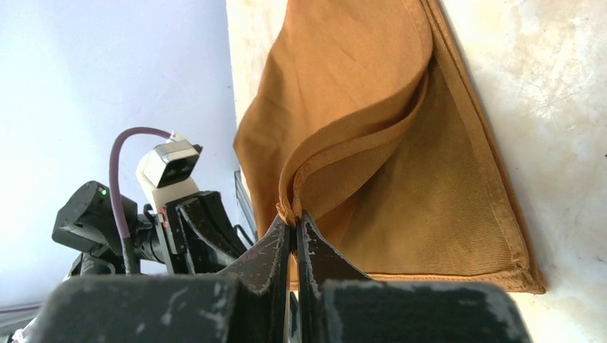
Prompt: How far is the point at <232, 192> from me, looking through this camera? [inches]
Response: about 31.4 in

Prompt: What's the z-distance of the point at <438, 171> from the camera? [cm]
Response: about 15.0 cm

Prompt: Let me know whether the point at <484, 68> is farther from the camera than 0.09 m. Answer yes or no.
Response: yes

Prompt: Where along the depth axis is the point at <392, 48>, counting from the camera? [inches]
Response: about 6.6 in

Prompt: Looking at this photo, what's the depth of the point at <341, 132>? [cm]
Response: about 14.4 cm

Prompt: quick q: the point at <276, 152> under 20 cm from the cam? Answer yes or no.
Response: no

